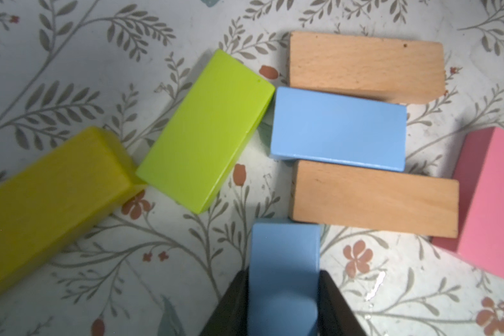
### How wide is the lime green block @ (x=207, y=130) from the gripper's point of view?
Roughly 3 centimetres.

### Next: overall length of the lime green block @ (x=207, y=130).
Roughly 6 centimetres.

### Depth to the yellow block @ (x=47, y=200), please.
Roughly 8 centimetres.

